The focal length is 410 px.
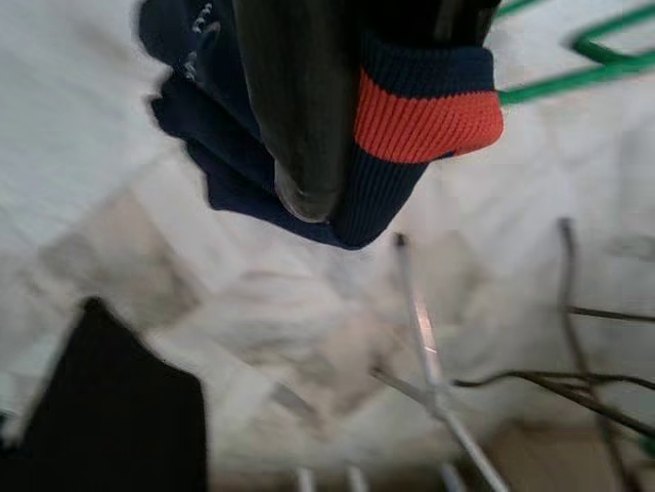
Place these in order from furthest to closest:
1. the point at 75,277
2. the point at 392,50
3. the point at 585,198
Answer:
the point at 585,198
the point at 75,277
the point at 392,50

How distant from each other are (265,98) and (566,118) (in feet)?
3.391

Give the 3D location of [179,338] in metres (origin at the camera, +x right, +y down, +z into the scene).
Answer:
(-0.351, 0.203, 0.959)

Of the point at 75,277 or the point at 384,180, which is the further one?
the point at 75,277

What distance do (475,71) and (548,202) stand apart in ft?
3.550

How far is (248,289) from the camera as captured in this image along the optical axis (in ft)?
3.048

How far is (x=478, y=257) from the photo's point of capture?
3.413 feet

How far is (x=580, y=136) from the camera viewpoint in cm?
93.1

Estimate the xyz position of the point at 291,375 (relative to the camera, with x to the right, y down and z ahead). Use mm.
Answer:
(-100, 331, 1095)

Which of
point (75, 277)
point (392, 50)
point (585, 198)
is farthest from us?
point (585, 198)

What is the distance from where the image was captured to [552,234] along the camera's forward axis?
1.059 meters

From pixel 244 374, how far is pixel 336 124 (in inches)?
42.09

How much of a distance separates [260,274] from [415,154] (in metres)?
0.868

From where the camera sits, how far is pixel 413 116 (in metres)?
0.062

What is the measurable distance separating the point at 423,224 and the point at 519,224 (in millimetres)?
266

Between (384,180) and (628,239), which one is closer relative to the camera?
(384,180)

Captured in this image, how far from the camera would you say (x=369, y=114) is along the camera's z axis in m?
0.063

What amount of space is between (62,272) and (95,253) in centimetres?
8.2

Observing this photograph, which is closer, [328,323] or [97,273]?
[97,273]

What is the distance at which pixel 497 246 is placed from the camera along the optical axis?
1.036 m

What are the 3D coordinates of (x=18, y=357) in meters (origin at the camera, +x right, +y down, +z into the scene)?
(-0.699, 0.236, 0.912)

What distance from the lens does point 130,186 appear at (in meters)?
0.774

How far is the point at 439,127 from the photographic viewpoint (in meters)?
0.064
